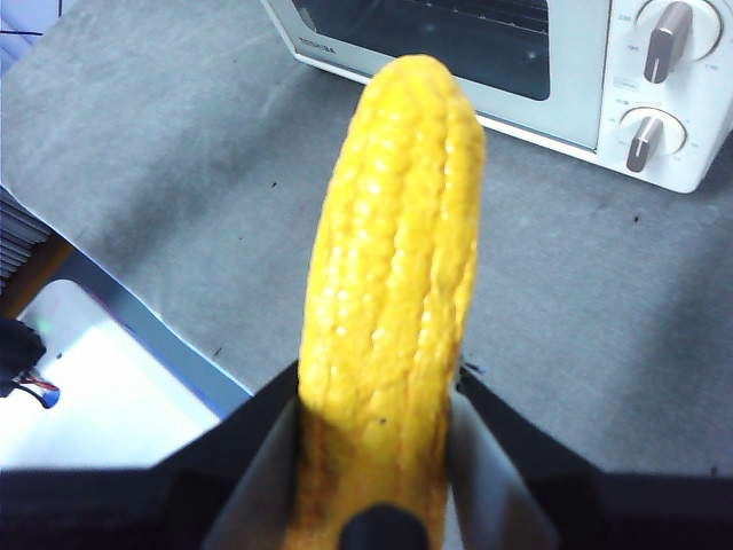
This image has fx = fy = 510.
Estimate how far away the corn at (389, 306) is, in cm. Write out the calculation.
Physical span ≈ 3.3 cm
Edges: (305, 296), (465, 316)
Span in pixels = sqrt((465 - 305)^2 + (316 - 296)^2) = 161 px
Distance from the camera = focal length * physical span / span in pixels = 510 * 3.3 / 161 = 10.5 cm
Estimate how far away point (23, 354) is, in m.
0.459
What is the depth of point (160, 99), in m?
0.575
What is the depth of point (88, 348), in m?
0.463
